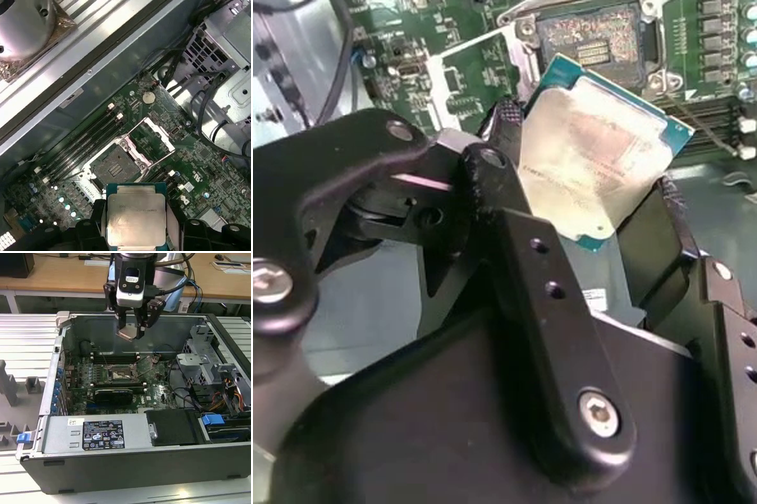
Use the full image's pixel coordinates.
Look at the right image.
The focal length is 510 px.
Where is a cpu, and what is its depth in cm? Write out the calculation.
Location: (591, 155)
Edges: (523, 121), (647, 192)
Apparent size = √((647 − 523)² + (192 − 121)²) = 143 px
Real size ≈ 4.2 cm
Depth = focal length × real size / apparent size = 510 × 4.2 / 143 = 15.0 cm
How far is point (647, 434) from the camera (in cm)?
7.1
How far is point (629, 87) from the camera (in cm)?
31.3
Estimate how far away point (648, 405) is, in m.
0.08
